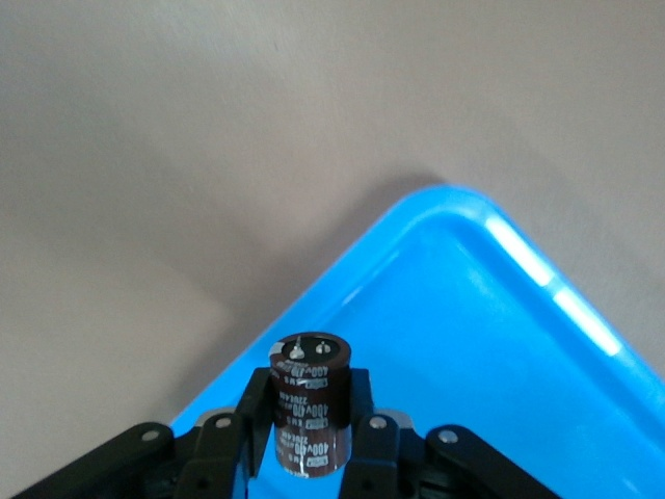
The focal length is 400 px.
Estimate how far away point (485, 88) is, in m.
0.210
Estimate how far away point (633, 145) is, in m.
0.211
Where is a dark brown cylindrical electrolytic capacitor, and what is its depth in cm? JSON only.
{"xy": [311, 405], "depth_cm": 14.1}
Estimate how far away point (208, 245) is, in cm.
23.4
